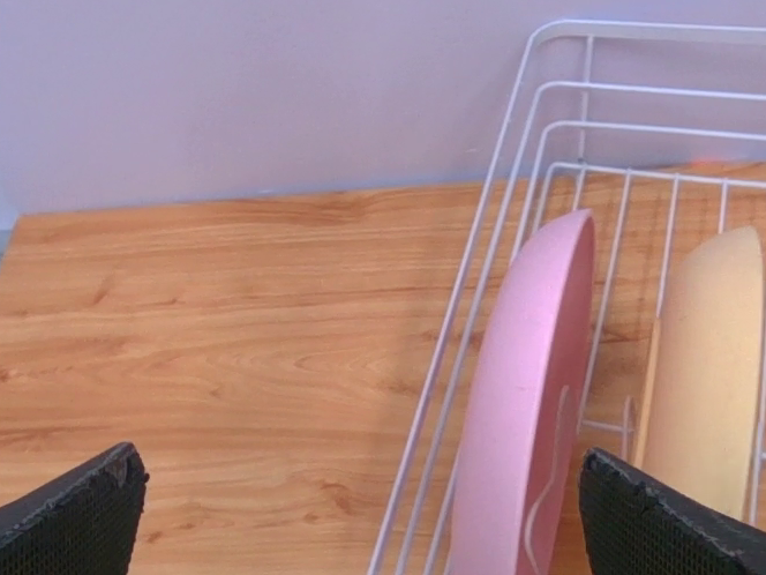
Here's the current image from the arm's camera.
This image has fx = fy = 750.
Would cropping away the right half of the photo leave the tan-yellow plate seen at column 706, row 373 in it?

no

Which half of the picture (left or right) would you mask so that the tan-yellow plate seen at column 706, row 373 disappears?

right

Suppose the pink plate seen at column 523, row 453 gets nudged to the left in the picture; would it end up more centred?

yes

